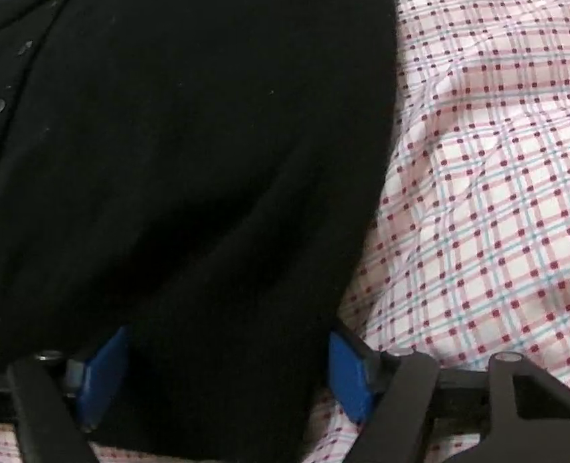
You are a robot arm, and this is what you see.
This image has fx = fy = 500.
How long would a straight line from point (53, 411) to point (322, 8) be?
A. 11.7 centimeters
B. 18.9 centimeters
B.
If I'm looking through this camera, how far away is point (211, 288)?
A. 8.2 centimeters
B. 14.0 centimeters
B.
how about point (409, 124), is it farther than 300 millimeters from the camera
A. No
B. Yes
A.
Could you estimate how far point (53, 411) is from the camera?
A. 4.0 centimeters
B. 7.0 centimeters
B.
